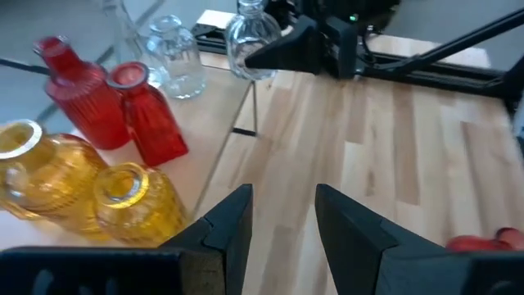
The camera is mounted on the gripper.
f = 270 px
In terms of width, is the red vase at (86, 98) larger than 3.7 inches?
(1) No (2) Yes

1

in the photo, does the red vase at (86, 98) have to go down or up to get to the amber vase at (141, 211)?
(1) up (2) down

2

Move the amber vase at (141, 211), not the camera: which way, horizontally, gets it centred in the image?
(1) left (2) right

2

